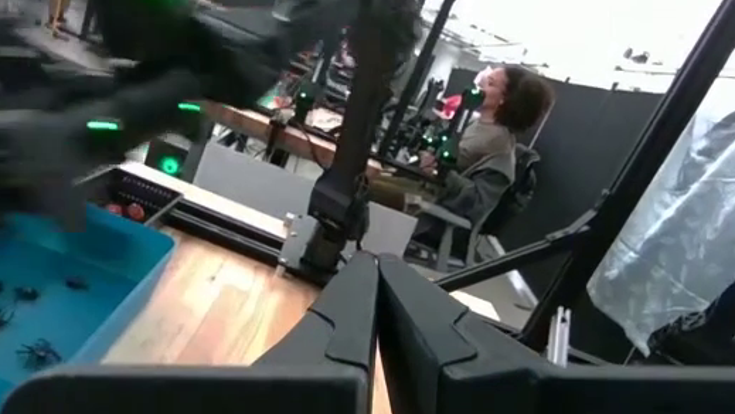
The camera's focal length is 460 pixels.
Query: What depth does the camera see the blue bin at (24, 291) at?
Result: approx. 0.425 metres
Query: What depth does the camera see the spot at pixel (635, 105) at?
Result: approx. 3.095 metres
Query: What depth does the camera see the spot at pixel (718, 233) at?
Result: approx. 2.152 metres
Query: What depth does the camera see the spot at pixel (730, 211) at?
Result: approx. 2.143 metres
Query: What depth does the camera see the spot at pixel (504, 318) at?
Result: approx. 0.821 metres
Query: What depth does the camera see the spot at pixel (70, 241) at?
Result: approx. 0.509 metres
